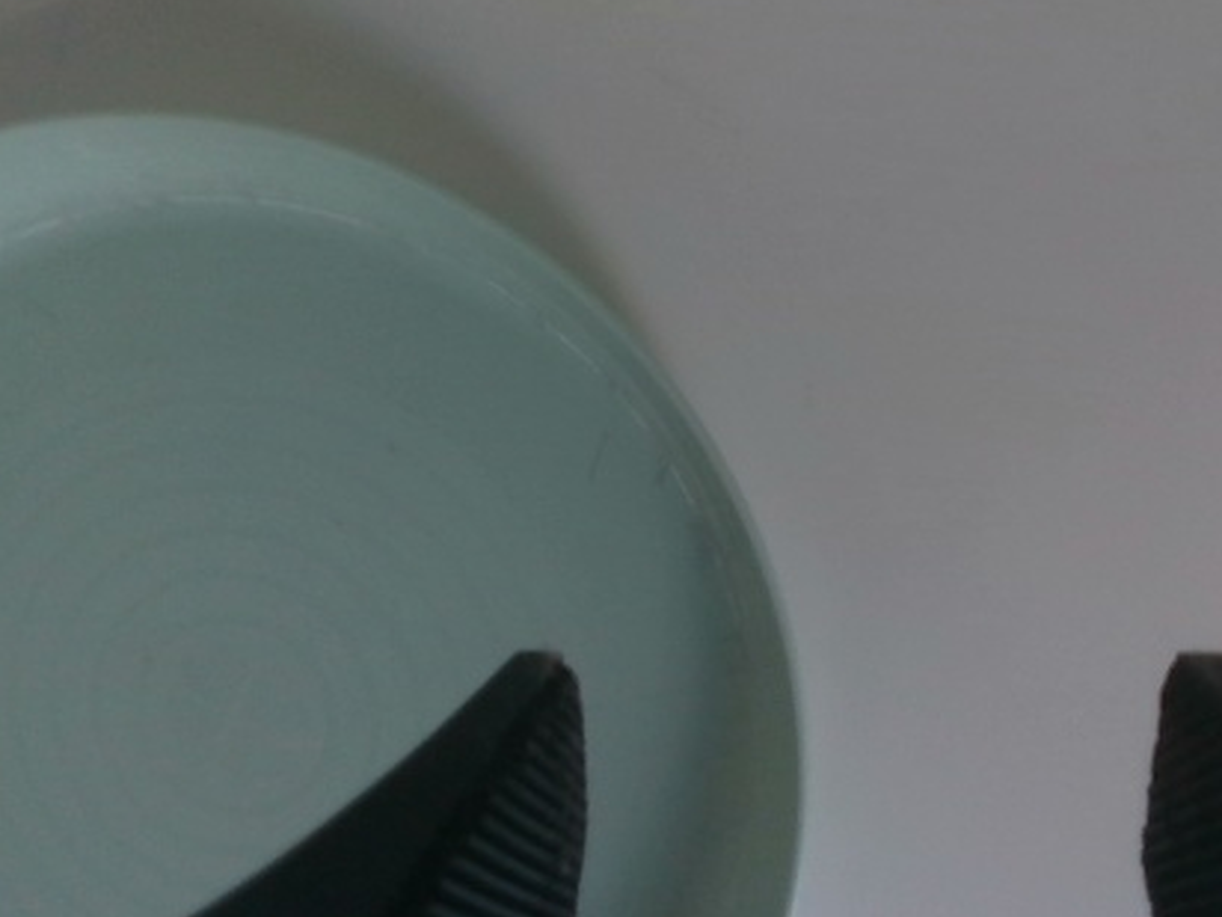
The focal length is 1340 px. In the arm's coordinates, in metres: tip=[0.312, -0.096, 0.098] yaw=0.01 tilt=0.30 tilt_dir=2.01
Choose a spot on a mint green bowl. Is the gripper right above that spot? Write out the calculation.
Mint green bowl: at (280, 464)
Going straight down, the gripper lands at: (917, 549)
Error right in the picture ~ -0.097 m
Error up in the picture ~ 0.012 m
Picture right, in the arm's axes = (cos(yaw), sin(yaw)) = (cos(0.01), sin(0.01)) = (1.000, 0.010)
Picture up, in the arm's axes = (-sin(yaw), cos(yaw)) = (-0.010, 1.000)
Move = error right * picture right + error up * picture up = -0.097 * (1.000, 0.010) + 0.012 * (-0.010, 1.000) = (-0.097, 0.011) m
New position = tip + move = (0.312, -0.096) + (-0.097, 0.011) = (0.215, -0.085) m
Length of the move = sqrt((-0.097)**2 + 0.011**2) = 0.098 m
Lined up (within 0.02 m)? 0.098 >= 0.02, so no
